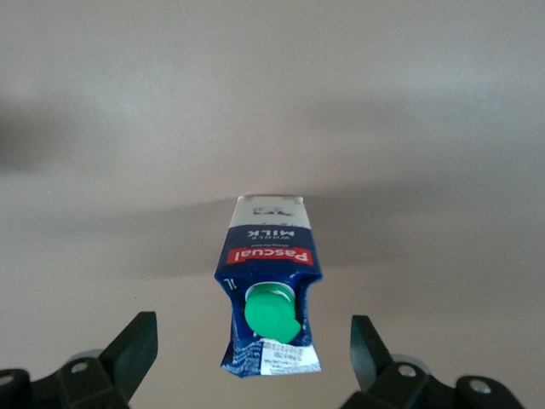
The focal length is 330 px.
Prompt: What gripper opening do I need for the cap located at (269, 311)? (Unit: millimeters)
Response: Probably around 29mm.

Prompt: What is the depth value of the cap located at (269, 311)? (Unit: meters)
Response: The cap located at (269, 311) sits about 0.192m away.

